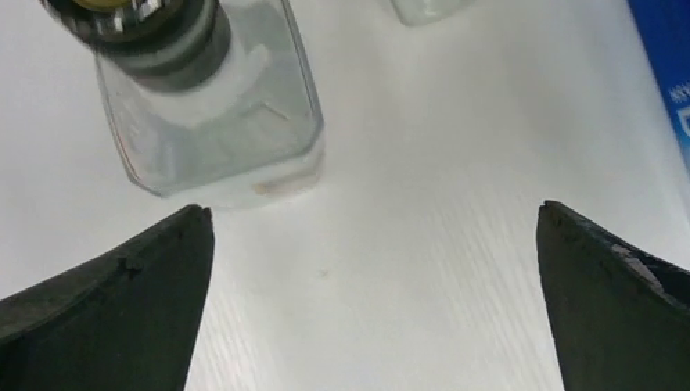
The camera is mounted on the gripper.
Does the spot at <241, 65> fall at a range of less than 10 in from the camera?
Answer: yes
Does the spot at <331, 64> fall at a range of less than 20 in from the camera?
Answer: yes
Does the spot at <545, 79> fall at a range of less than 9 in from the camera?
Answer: no
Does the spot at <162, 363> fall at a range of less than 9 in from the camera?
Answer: yes
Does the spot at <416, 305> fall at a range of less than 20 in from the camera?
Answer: yes
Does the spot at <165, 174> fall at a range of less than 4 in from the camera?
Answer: no
